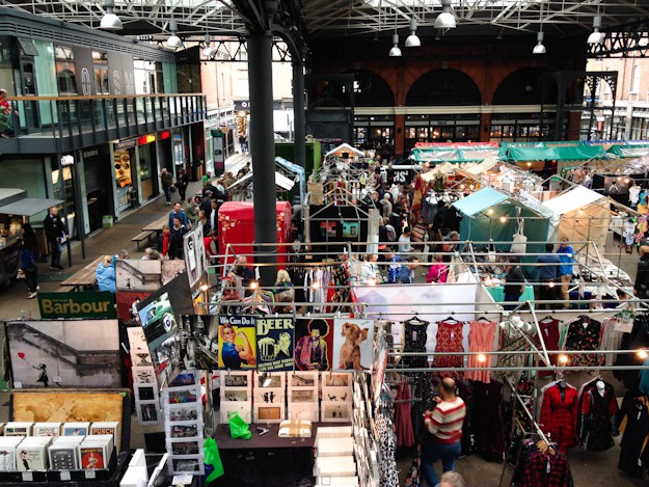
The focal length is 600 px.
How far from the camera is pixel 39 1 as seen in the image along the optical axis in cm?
2430

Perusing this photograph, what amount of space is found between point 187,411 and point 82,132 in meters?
13.3

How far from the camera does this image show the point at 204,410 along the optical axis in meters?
7.71

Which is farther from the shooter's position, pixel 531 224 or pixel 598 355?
pixel 531 224

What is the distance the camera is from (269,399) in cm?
758

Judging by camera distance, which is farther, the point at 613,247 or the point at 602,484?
the point at 613,247

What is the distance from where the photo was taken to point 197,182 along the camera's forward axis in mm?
34743

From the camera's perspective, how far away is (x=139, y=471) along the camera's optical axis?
5.73 meters

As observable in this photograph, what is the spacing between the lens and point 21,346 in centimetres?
736

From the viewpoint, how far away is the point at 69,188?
19.7m

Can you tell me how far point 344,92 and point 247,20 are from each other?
28853mm

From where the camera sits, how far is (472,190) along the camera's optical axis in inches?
776

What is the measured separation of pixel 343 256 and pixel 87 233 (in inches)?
499

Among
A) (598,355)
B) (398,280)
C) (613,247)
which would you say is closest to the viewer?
(598,355)

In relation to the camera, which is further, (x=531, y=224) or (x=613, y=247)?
(x=613, y=247)

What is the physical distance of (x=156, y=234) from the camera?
740 inches

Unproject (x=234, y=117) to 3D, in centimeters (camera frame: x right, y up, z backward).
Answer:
(-782, 1089, -5198)

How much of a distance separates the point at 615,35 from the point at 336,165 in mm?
21541

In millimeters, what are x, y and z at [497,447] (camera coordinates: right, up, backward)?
(2254, -2645, -7727)

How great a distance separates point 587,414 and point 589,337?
1.30 m

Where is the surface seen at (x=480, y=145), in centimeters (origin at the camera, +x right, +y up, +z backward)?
(687, 430, -2628)

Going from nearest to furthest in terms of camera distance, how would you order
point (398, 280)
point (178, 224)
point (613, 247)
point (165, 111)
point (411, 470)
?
point (411, 470)
point (398, 280)
point (178, 224)
point (613, 247)
point (165, 111)

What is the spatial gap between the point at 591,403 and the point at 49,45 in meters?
19.0
